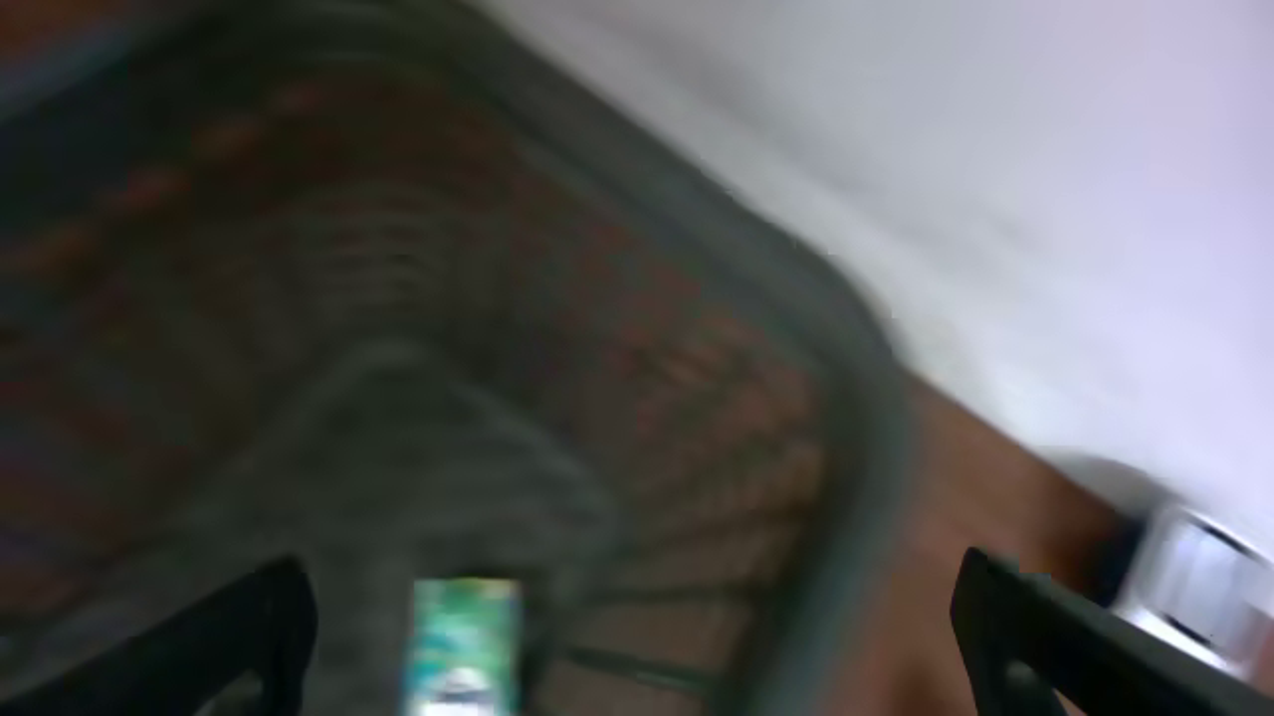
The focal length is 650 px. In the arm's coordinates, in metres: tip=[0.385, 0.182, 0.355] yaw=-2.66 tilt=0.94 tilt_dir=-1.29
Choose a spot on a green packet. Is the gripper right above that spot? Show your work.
Green packet: pixel (462, 649)
Spot straight below the gripper: (490, 649)
Gap right in the picture ~ -0.015 m
Gap up in the picture ~ -0.001 m
Picture right, in the arm's axes = (cos(yaw), sin(yaw)) = (cos(-2.66), sin(-2.66)) = (-0.886, -0.463)
Picture up, in the arm's axes = (-sin(yaw), cos(yaw)) = (0.463, -0.886)
Move = gap right * picture right + gap up * picture up = -0.015 * (-0.886, -0.463) + (-0.001) * (0.463, -0.886) = (0.013, 0.008) m
Target = tip + move = (0.385, 0.182) + (0.013, 0.008) = (0.398, 0.190) m
Distance to move = sqrt(0.013**2 + 0.008**2) = 0.015 m
Lined up (within 0.02 m)? 0.015 < 0.02, so yes
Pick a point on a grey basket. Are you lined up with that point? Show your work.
Grey basket: pixel (387, 295)
Spot straight below the gripper: (490, 649)
Gap right in the picture ~ -0.085 m
Gap up in the picture ~ 0.191 m
Picture right, in the arm's axes = (cos(yaw), sin(yaw)) = (cos(-2.66), sin(-2.66)) = (-0.886, -0.463)
Picture up, in the arm's axes = (-sin(yaw), cos(yaw)) = (0.463, -0.886)
Move = gap right * picture right + gap up * picture up = -0.085 * (-0.886, -0.463) + 0.191 * (0.463, -0.886) = (0.164, -0.130) m
Target = tip + move = (0.385, 0.182) + (0.164, -0.130) = (0.549, 0.052) m
Distance to move = sqrt(0.164**2 + (-0.130)**2) = 0.209 m
Lined up (within 0.02 m)? 0.209 >= 0.02, so no
